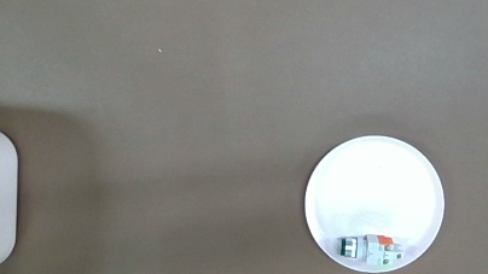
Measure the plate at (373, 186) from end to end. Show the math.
Real size ≈ 18.6 cm
Opposite edges: (305, 203), (443, 203)
Apparent size = 443 − 305 = 138 px
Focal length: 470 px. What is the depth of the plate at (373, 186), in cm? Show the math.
Depth = focal length × real size / apparent size = 470 × 18.6 / 138 = 63.3 cm
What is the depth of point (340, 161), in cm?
63.2
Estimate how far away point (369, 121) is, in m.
0.63
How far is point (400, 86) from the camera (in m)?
0.63
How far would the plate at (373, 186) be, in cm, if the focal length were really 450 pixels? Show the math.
Depth = focal length × real size / apparent size = 450 × 18.6 / 138 = 60.7 cm
